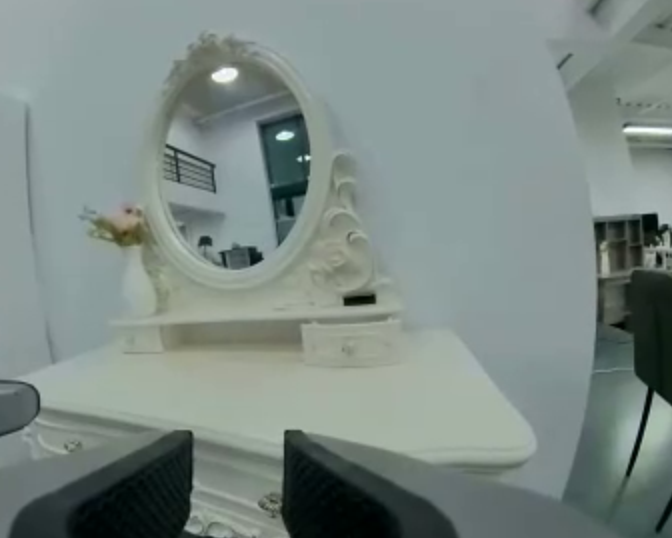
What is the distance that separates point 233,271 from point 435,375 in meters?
0.505

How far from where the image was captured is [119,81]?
2.477 ft

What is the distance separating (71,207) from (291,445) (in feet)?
4.001

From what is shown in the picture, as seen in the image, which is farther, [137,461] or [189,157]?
[189,157]

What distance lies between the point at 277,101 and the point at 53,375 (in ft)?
2.920

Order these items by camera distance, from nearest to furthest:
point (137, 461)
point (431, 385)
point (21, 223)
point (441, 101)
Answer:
1. point (137, 461)
2. point (431, 385)
3. point (441, 101)
4. point (21, 223)

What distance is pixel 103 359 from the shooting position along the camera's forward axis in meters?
0.598

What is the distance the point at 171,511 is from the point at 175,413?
0.354 m

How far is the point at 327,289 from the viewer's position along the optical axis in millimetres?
700

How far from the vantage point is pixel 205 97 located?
73.4 cm

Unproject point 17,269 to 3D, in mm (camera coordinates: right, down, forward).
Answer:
(-1248, -16, 769)

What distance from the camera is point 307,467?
0.295 feet

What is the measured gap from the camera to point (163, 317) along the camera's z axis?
678mm

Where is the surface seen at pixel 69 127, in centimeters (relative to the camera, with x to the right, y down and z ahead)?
(-96.4, -57.8, 79.4)

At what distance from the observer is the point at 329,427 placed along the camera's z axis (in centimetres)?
33.5

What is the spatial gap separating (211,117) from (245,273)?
17.80 inches

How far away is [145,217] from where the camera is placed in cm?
71.9

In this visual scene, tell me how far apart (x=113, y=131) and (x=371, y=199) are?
0.853 meters

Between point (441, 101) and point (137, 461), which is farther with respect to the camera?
point (441, 101)

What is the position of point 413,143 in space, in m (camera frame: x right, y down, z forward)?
(0.189, -0.291, 0.713)

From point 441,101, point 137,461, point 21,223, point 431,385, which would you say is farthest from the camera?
point 21,223

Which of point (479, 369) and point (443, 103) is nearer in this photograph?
point (479, 369)

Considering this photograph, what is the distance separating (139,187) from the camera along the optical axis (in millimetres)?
726
